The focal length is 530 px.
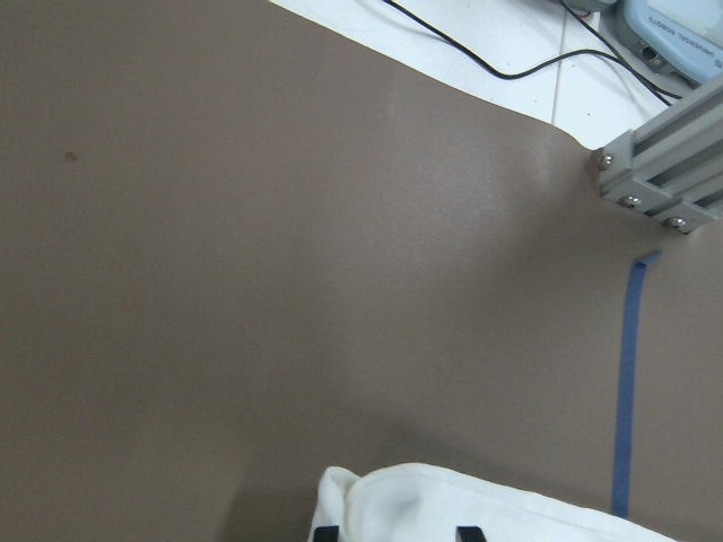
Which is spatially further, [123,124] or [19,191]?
[123,124]

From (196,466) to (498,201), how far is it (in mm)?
189

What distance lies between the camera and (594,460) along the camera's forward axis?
24.7 centimetres

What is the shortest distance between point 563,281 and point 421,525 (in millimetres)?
145

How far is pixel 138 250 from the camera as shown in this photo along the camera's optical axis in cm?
20.6

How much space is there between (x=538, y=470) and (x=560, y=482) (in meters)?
0.013

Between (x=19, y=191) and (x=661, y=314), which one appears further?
(x=661, y=314)

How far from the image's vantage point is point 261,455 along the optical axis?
198 mm

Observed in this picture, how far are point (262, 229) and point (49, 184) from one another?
83 mm

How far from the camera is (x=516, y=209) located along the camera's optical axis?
0.906 ft

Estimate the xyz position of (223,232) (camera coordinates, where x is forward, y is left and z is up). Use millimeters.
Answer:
(220, 58, 18)

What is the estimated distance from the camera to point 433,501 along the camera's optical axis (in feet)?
0.640

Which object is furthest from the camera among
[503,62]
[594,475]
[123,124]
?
[503,62]

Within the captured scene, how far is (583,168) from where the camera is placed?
298mm

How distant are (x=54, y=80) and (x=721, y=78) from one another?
0.288 meters

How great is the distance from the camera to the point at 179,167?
222 mm

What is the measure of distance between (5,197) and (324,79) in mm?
148

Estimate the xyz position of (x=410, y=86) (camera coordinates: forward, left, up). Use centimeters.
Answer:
(27.7, -2.6, 9.9)

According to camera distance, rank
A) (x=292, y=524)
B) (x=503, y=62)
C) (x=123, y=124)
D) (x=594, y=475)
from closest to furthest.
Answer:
(x=292, y=524) → (x=123, y=124) → (x=594, y=475) → (x=503, y=62)

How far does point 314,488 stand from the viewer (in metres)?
0.201

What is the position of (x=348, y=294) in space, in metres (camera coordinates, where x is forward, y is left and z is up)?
(0.230, 0.006, -0.009)

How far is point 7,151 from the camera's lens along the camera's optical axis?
0.200 m

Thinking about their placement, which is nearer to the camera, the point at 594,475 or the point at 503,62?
the point at 594,475
